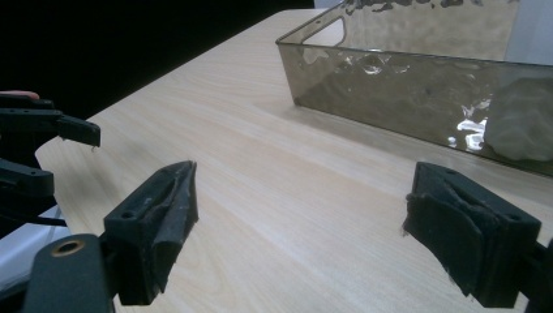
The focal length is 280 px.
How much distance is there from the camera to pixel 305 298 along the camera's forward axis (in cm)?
17.0

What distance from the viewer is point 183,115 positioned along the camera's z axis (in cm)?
40.4

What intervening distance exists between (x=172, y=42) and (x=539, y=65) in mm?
1168

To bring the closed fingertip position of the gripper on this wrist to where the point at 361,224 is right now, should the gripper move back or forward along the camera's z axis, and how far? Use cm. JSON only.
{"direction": "forward", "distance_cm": 8.4}

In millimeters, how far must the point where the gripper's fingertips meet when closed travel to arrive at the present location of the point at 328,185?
124

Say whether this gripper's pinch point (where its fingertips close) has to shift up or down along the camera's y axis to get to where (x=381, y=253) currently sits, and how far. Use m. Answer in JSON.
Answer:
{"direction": "down", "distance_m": 0.052}

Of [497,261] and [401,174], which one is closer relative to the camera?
[497,261]

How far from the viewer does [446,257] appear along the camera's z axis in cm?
7.9

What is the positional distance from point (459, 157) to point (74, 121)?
0.356 m

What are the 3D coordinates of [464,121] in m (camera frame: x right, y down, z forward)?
(0.135, -0.025, 0.201)

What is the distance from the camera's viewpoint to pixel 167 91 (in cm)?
49.2

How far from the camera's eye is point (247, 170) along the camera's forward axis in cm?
27.4

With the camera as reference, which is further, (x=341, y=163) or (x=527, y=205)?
(x=341, y=163)

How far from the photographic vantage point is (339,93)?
0.886 ft

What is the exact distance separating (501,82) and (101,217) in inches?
13.65

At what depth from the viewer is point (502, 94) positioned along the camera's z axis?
0.567 ft

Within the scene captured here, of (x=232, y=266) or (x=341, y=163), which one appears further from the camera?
(x=341, y=163)

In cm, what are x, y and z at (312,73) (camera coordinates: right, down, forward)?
(3.6, -8.3, 27.9)

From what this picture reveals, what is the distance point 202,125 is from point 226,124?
3.5cm

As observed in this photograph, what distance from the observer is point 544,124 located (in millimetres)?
168

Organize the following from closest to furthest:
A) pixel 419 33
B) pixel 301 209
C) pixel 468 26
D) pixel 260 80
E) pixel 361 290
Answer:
pixel 361 290
pixel 301 209
pixel 468 26
pixel 419 33
pixel 260 80

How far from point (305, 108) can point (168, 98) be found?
0.258 meters

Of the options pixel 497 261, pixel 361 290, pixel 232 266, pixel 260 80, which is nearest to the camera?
pixel 497 261

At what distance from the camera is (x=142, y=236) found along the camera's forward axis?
2.58 inches

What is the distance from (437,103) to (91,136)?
12.67 inches

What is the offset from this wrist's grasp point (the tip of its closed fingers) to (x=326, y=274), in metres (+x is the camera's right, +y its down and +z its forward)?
(0.023, 0.065, 0.065)

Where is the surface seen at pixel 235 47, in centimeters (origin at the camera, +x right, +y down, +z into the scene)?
(-8.2, -22.4, 57.4)
